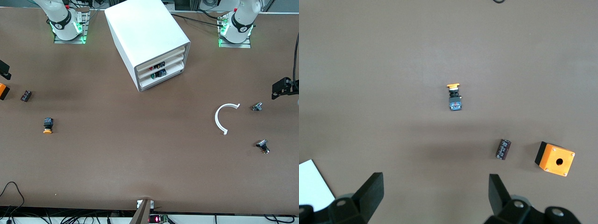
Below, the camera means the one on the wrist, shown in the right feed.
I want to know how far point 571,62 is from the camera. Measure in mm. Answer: Maybe 555 millimetres.
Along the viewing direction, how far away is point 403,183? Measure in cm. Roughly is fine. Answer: Point 403,183 sits about 61 centimetres away.
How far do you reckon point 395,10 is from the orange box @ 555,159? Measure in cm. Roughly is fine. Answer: About 65 centimetres, straight-line.
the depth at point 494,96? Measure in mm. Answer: 569 millimetres.
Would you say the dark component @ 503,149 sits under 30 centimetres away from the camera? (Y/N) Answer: N
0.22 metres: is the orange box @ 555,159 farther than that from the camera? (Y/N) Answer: Y
